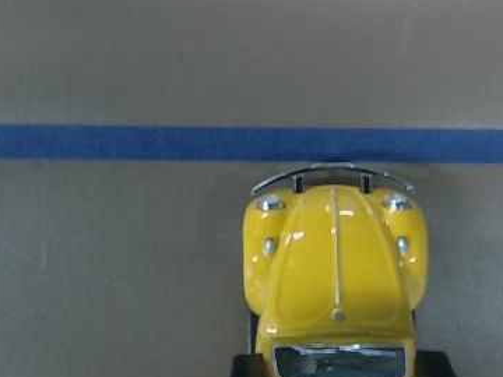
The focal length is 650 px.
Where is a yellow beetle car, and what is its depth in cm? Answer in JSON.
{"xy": [334, 232], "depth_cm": 15.4}
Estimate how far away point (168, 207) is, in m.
0.188
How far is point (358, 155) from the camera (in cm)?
19.0
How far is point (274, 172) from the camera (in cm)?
18.9
